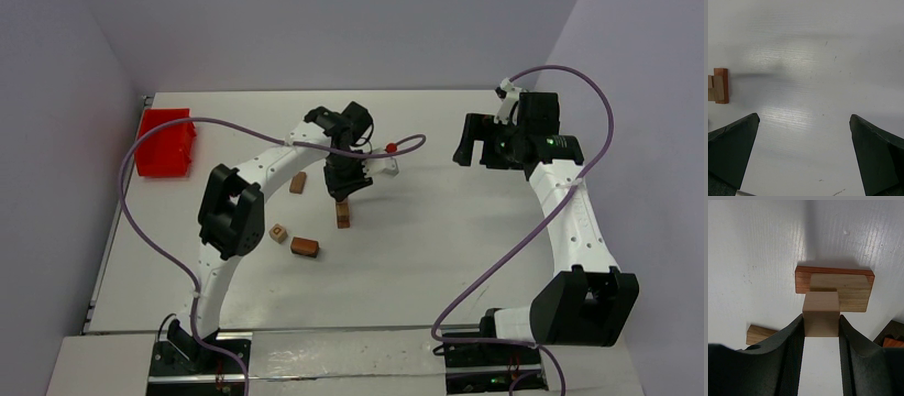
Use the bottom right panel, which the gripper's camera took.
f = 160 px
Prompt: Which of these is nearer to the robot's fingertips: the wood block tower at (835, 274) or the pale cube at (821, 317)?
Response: The pale cube

